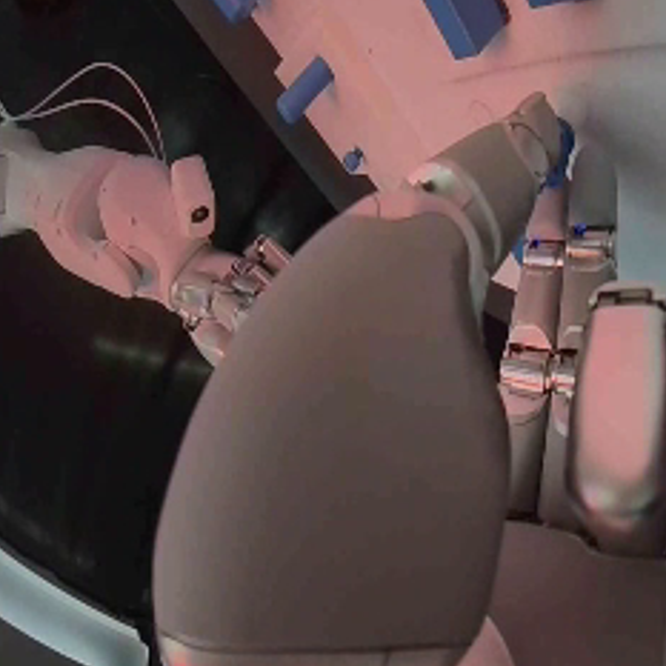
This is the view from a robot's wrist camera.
Operator: Quick one: depth of the surface at (373, 141)? In millimeters, please.
Robot: 266 mm
Operator: Quick one: depth of the surface at (587, 18)? In millimeters, please.
Robot: 77 mm
Operator: Quick one: depth of the surface at (484, 110)? In millimeters, please.
Robot: 157 mm
Operator: Quick one: depth of the surface at (404, 161)? In millimeters, please.
Robot: 249 mm
